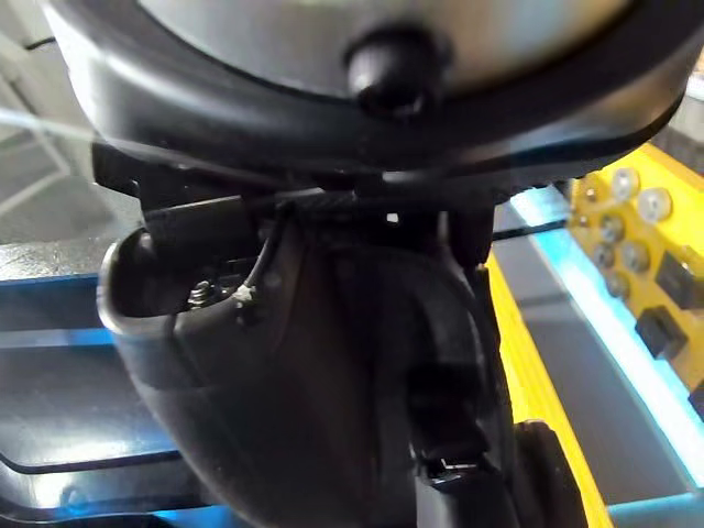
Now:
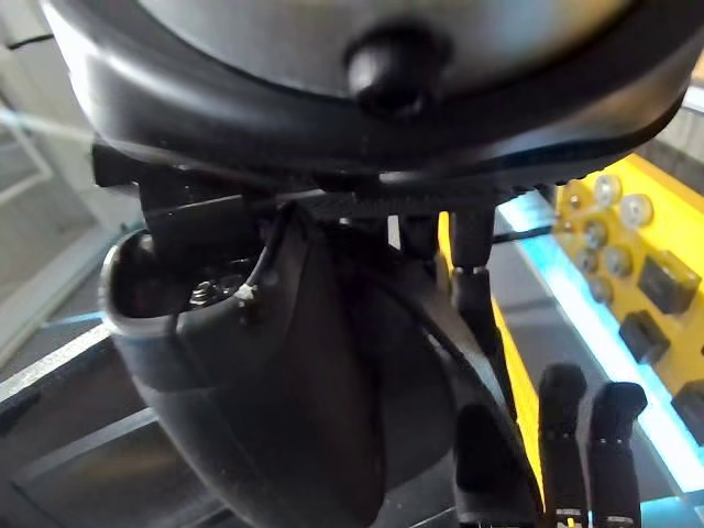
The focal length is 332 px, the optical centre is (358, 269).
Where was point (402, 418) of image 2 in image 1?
moved
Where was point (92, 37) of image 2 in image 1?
on the gripper
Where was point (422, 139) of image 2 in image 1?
on the gripper
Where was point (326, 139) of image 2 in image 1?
on the gripper
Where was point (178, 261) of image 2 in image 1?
on the gripper
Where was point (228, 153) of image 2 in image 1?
on the gripper
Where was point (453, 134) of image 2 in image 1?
on the gripper
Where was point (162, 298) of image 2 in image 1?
on the gripper
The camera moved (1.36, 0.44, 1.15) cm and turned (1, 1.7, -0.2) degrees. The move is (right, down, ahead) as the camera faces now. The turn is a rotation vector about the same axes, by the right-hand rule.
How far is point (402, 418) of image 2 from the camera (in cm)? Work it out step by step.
Same point in image 1: it moved, so can't triangulate
Depth ≈ 9.7 cm
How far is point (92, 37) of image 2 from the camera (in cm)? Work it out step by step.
Same point in image 1: it moves with the camera, so can't triangulate
Depth ≈ 4.3 cm
